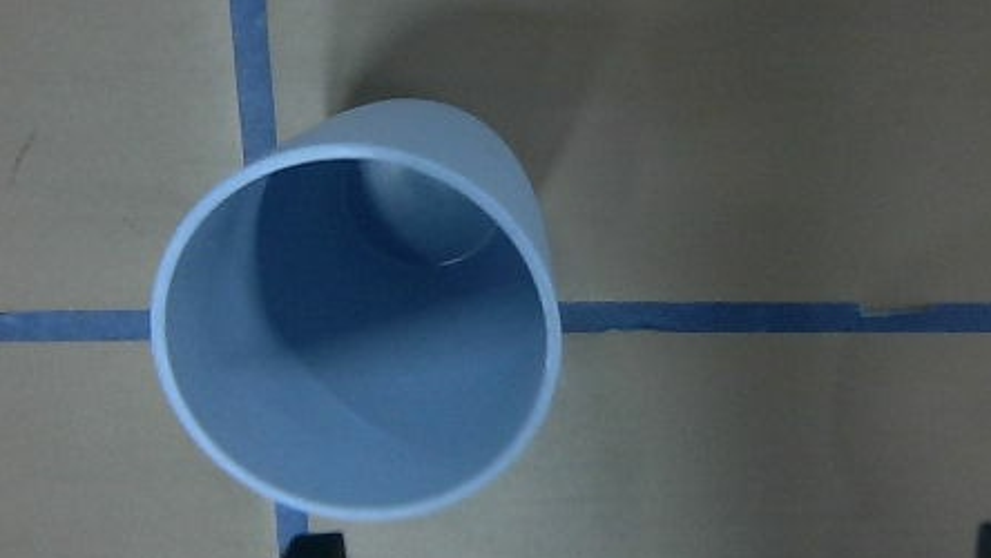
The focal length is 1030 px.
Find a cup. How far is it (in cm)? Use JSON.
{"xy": [358, 338], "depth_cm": 27.0}
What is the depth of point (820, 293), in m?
0.309
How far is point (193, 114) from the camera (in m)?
0.291
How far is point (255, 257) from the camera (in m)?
0.245
